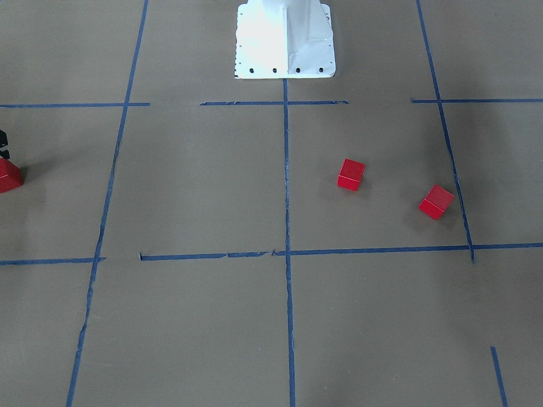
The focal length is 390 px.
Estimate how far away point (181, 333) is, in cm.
76.0
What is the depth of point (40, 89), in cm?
98.1
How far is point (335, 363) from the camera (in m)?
0.750
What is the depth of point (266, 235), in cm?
84.9
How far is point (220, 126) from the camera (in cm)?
96.5
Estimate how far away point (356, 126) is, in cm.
98.0
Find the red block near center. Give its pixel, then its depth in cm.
(350, 175), 86.3 cm
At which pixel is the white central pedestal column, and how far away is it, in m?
(275, 38), 0.996 m
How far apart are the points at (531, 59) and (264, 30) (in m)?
0.745
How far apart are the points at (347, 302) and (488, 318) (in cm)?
29.0
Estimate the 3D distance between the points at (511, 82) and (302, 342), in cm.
87.5
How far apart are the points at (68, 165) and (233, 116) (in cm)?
39.4
